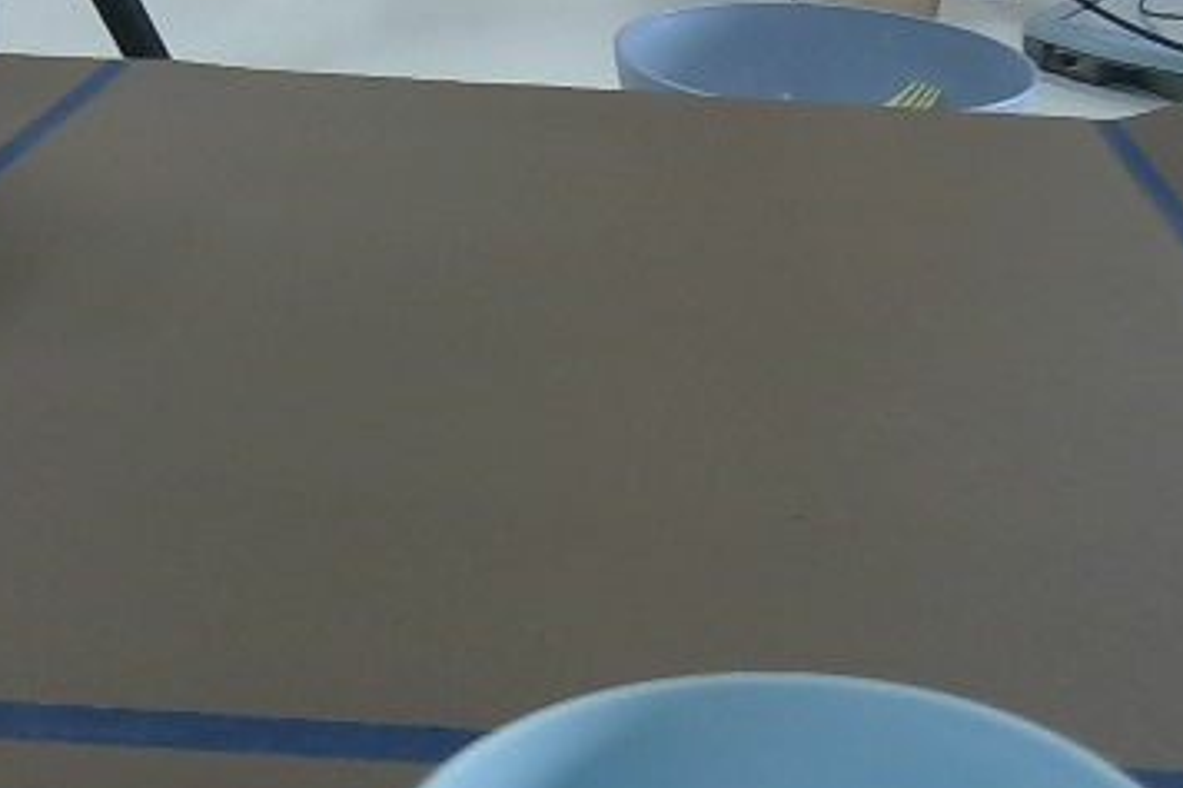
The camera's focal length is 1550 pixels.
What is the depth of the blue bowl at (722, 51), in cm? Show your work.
True size ~ 19.4 cm
Edge pixels: (616, 41), (1030, 65)
Size in the image = sqrt((1030 - 616)**2 + (65 - 41)**2) = 415 px
Depth = focal length * true size / size in the image = 1550 * 19.4 / 415 = 72.5 cm
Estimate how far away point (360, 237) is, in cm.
47.5
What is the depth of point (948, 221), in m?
0.514
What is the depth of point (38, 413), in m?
0.367
